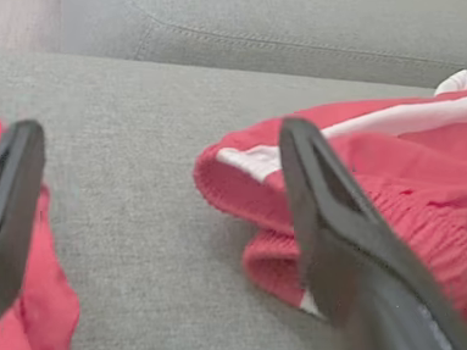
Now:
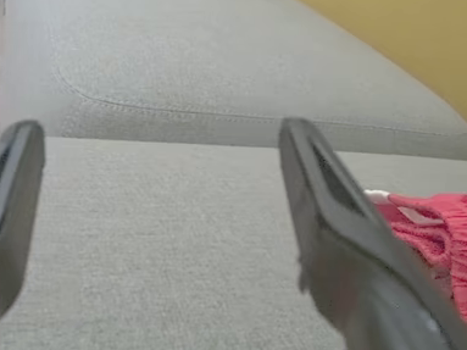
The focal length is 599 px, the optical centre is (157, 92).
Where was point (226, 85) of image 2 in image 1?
[308, 15]
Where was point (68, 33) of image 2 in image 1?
out of view
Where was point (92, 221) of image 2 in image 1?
[188, 148]
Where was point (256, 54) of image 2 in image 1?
out of view
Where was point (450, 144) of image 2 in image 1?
out of view
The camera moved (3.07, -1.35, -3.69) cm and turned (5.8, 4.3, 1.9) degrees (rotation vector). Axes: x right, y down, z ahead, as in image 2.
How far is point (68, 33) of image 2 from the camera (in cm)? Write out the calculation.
Match in image 1: out of view, so can't triangulate
Estimated depth ≈ 73.0 cm
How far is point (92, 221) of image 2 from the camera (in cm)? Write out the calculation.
Match in image 1: (188, 148)
Lens distortion: small
With the camera's turn undone = (188, 148) rotated by (-5.8, -4.3, -1.9) degrees = (146, 210)
Parallax in x = 146 − 92 = 54 px
Pixels from centre = 146 − 157 = -11 px
Depth = (focal length × move right − pixels from centre × move ahead) / parallax = (599 × 3.07 − (-11) × (-3.69)) / 54 = (1838.93 − 40.59) / 54 = 1798.34 / 54 = 33.3 cm
